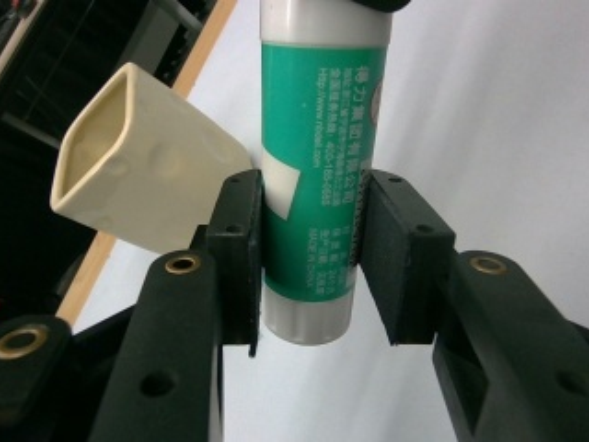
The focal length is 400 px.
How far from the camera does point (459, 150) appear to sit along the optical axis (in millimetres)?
201

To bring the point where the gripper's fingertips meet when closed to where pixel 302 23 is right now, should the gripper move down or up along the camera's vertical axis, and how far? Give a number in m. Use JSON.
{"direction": "up", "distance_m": 0.045}

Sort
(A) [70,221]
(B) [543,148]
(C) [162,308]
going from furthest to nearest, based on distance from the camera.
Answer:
(A) [70,221]
(B) [543,148]
(C) [162,308]

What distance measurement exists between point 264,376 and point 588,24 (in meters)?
0.236

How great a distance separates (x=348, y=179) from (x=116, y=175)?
155 mm

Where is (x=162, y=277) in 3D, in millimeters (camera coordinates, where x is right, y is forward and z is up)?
(-24, 70, -10)

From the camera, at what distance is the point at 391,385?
0.177 metres

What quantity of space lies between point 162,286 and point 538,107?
18.8 centimetres

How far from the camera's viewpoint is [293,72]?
0.083 m

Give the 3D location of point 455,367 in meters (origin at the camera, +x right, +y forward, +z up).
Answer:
(0.031, 0.076, -0.028)

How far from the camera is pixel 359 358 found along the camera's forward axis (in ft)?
0.628

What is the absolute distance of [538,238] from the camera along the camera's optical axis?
0.163 m

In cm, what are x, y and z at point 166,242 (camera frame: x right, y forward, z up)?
(-8.3, 25.7, -1.4)

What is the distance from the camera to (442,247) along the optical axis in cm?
8.0

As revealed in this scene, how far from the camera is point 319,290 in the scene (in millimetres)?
104

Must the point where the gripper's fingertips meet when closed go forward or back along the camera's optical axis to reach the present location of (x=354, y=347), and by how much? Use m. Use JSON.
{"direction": "forward", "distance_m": 0.083}

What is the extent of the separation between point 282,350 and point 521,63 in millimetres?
192

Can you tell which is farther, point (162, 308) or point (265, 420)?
point (265, 420)

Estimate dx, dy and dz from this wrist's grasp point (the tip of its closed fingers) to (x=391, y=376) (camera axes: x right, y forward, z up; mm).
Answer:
(36, 66, -63)

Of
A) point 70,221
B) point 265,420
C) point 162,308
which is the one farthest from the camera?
point 70,221

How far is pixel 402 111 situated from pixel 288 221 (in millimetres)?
163

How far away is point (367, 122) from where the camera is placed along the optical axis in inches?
3.54

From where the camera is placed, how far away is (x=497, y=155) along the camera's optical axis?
187mm

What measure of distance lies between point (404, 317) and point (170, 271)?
0.049m

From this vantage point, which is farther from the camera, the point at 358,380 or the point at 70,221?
the point at 70,221

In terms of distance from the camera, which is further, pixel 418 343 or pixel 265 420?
pixel 265 420

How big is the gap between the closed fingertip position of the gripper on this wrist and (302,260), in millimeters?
13
